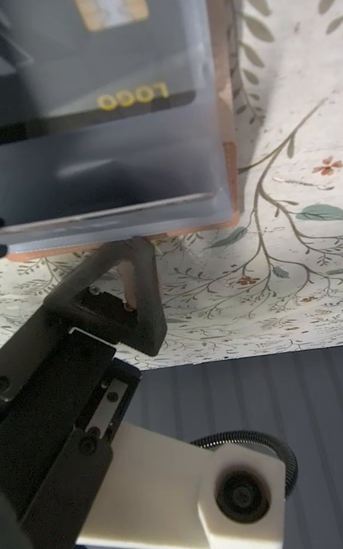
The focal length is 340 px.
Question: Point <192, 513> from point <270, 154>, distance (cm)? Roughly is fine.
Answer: 15 centimetres

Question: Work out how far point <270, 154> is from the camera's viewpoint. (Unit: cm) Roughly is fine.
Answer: 12 centimetres

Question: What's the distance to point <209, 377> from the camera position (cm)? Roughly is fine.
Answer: 68 centimetres

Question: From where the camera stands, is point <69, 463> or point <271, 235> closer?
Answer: point <69, 463>

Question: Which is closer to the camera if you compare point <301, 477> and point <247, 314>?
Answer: point <247, 314>

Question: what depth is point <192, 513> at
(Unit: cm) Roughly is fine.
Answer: 15 centimetres

